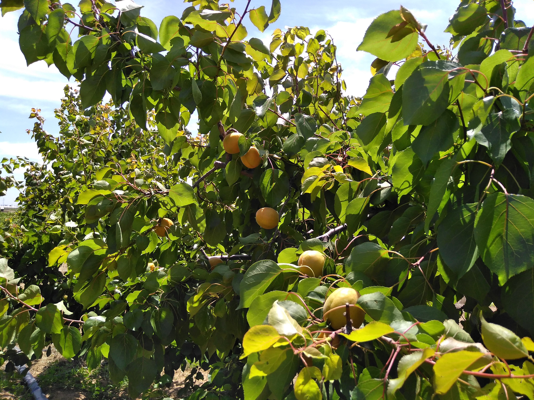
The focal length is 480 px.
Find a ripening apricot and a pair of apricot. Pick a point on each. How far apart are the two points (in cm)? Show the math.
Ripening apricot: pixel (339, 312), depth ≈ 54.4 cm
Pair of apricot: pixel (234, 149), depth ≈ 103.0 cm
Difference across the image ≈ 28.2 cm
Depth difference = 103.0 - 54.4 = 48.6 cm
Straight-line distance = √(difference across the image² + depth difference²) = √(28.2² + 48.6²) = 56.2 cm
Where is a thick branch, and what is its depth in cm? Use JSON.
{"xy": [210, 172], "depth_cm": 116.4}
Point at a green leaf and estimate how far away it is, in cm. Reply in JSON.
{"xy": [458, 239], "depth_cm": 53.3}
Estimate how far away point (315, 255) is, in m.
0.736
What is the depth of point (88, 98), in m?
0.941
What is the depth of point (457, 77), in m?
0.517
